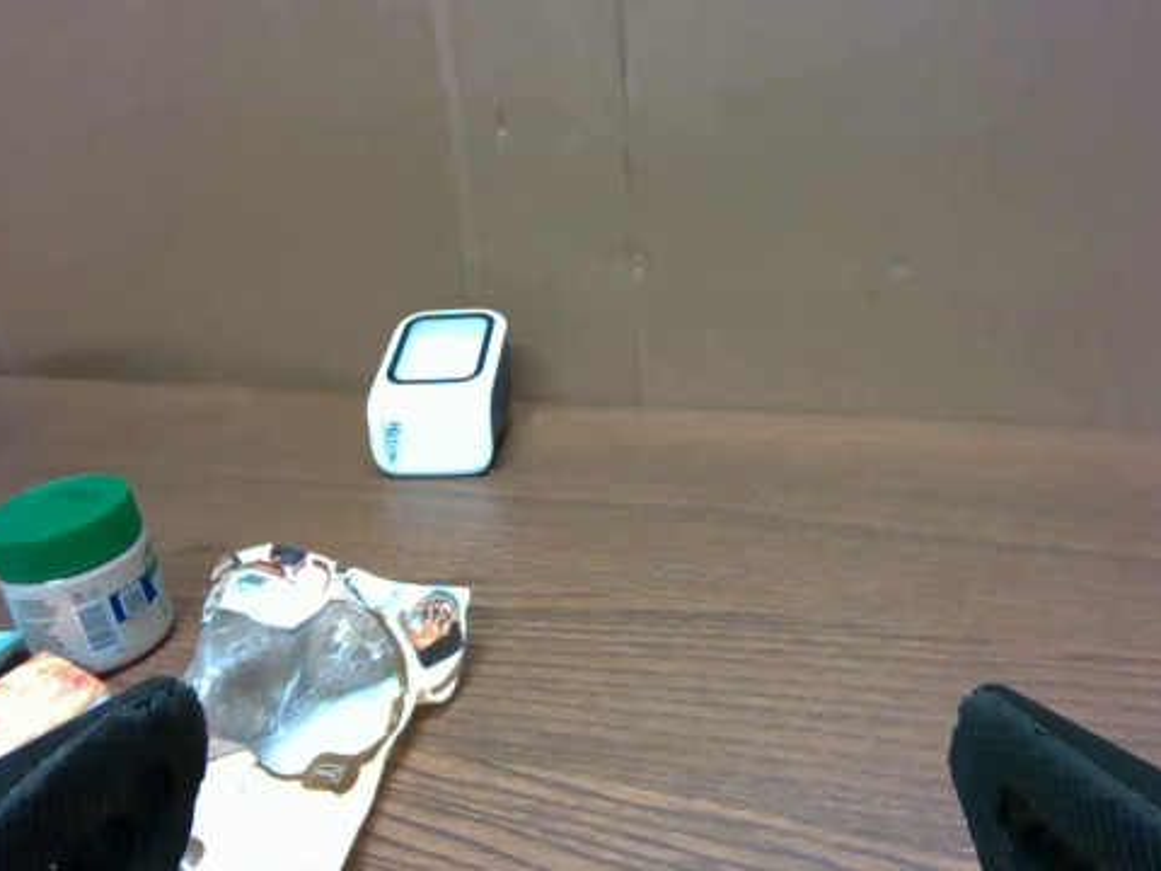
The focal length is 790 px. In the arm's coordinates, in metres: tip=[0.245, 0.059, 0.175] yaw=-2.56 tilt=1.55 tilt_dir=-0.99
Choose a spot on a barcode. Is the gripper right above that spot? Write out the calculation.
Barcode: pixel (97, 627)
Spot straight below the gripper: below the image
Offset right in the image ≈ -0.251 m
Offset up in the image ≈ 0.228 m
Image right, in the arm's axes = (cos(yaw), sin(yaw)) = (cos(-2.56), sin(-2.56)) = (-0.836, -0.549)
Image up, in the arm's axes = (-sin(yaw), cos(yaw)) = (0.549, -0.836)
Move = offset right × image right + offset up × image up = -0.251 × (-0.836, -0.549) + 0.228 × (0.549, -0.836) = (0.335, -0.053) m
Goal = tip + move = (0.245, 0.059) + (0.335, -0.053) = (0.580, 0.006) m
Length of the move = √(0.335² + (-0.053)²) = 0.339 m
Lined up (within 0.02 m)? 0.339 ≥ 0.02, so no
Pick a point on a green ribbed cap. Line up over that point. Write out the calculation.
Green ribbed cap: pixel (66, 523)
Spot straight below the gripper: below the image
Offset right in the image ≈ -0.255 m
Offset up in the image ≈ 0.242 m
Image right, in the arm's axes = (cos(yaw), sin(yaw)) = (cos(-2.56), sin(-2.56)) = (-0.836, -0.549)
Image up, in the arm's axes = (-sin(yaw), cos(yaw)) = (0.549, -0.836)
Move = offset right × image right + offset up × image up = -0.255 × (-0.836, -0.549) + 0.242 × (0.549, -0.836) = (0.346, -0.062) m
Goal = tip + move = (0.245, 0.059) + (0.346, -0.062) = (0.591, -0.003) m
Length of the move = √(0.346² + (-0.062)²) = 0.352 m
Already lined up (within 0.02 m)? 0.352 ≥ 0.02, so no
